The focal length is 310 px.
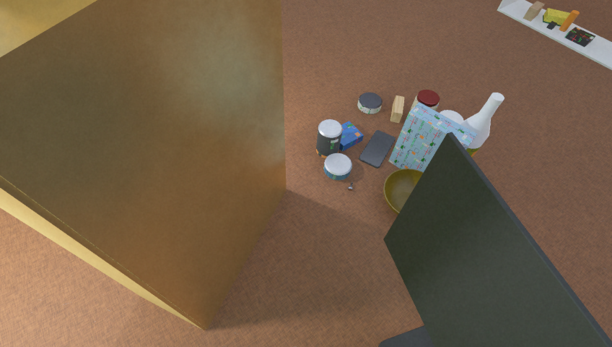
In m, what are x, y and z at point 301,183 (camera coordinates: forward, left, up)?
(0.953, 0.014, -0.030)

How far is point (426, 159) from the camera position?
89.5 centimetres

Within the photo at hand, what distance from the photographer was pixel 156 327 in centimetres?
71.5

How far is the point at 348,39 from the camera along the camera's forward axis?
1397mm

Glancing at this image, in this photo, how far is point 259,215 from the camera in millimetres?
775

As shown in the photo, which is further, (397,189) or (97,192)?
(397,189)

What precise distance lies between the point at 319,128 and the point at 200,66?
0.600 meters

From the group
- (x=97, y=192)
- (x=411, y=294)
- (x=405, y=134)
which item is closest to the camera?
(x=97, y=192)

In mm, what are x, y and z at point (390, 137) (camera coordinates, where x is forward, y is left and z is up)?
(1061, -287, 121)

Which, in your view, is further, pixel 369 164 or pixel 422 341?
pixel 369 164

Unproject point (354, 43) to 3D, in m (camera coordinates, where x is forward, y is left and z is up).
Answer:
(1.383, -0.215, 0.574)

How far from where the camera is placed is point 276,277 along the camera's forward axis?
78.9 centimetres

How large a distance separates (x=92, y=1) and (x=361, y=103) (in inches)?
38.02

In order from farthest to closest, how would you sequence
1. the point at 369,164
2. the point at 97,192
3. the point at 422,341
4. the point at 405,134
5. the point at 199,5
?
the point at 369,164
the point at 405,134
the point at 422,341
the point at 199,5
the point at 97,192

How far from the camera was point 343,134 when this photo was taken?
3.391ft

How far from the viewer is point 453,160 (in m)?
0.429

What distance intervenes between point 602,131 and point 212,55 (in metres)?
1.397

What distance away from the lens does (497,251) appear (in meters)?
0.389

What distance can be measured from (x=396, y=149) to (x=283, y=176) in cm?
36.2

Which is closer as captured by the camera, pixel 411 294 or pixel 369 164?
pixel 411 294

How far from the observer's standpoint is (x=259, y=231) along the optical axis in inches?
32.59

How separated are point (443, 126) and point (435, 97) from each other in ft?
0.868

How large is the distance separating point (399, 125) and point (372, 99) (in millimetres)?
133
